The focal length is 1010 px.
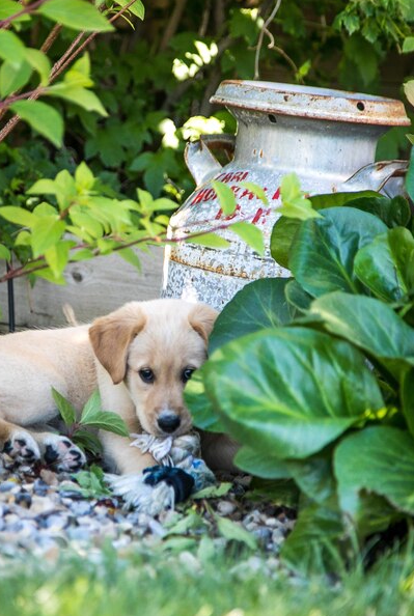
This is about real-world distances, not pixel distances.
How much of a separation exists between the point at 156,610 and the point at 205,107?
456 cm

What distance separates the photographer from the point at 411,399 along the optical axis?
253cm

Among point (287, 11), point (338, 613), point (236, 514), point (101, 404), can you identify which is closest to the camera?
point (338, 613)

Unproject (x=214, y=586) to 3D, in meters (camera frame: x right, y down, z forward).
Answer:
(0.02, 0.60, 2.17)

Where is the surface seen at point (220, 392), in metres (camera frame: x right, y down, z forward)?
(0.03, 0.20, 2.37)

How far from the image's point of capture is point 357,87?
6297 mm

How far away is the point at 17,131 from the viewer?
6.44m

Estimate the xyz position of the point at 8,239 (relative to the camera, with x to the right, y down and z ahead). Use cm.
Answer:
(-99, -34, 502)

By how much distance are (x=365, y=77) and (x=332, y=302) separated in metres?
3.17

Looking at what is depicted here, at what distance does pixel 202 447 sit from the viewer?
11.4 feet

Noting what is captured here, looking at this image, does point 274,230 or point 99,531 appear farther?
point 274,230

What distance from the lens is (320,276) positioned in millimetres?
2953

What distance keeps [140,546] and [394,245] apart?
109 cm

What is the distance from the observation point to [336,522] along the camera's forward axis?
98.7 inches

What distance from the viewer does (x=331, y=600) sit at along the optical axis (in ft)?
7.14

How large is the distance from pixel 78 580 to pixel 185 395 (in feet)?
2.82

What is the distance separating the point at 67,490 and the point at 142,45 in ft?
12.5

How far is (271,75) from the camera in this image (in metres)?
6.74

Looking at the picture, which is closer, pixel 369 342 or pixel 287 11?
pixel 369 342

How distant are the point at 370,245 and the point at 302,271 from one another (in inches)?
8.5

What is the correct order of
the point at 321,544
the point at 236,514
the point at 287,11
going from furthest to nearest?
the point at 287,11
the point at 236,514
the point at 321,544

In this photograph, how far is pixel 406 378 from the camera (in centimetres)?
253

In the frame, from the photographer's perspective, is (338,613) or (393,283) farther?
(393,283)
